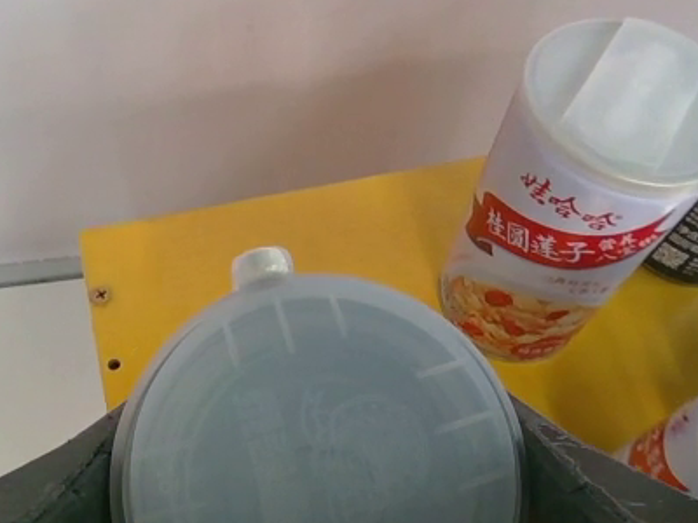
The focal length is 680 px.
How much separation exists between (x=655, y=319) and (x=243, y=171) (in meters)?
0.431

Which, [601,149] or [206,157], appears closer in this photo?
[601,149]

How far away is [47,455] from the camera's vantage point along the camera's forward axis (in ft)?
0.332

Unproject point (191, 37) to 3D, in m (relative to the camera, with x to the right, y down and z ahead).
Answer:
(-0.116, -0.164, 0.511)

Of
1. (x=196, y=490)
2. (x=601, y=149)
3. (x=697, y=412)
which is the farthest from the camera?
(x=601, y=149)

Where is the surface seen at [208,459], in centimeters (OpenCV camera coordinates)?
(-2.1, 3.0, 10.1)

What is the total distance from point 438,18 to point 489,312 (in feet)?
1.151

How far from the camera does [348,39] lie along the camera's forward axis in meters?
0.545

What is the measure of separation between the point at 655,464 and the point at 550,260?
2.98 inches

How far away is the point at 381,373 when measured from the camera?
0.351ft

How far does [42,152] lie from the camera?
0.573m

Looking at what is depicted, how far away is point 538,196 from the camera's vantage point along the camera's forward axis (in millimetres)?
209

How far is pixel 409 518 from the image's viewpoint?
0.327 ft

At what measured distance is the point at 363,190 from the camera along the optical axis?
32.9 cm

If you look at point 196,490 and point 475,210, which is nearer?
point 196,490

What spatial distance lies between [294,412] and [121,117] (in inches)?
20.06

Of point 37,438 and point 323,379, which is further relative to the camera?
point 37,438

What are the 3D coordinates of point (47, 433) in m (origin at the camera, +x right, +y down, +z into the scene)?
(-0.271, 0.154, 0.593)

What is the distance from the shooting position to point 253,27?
1.687ft

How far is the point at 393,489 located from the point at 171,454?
3.4 cm

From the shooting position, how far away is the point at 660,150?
19.2cm

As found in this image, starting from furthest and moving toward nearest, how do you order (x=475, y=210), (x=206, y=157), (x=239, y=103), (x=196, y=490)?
(x=206, y=157) → (x=239, y=103) → (x=475, y=210) → (x=196, y=490)

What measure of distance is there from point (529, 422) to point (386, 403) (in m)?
0.028
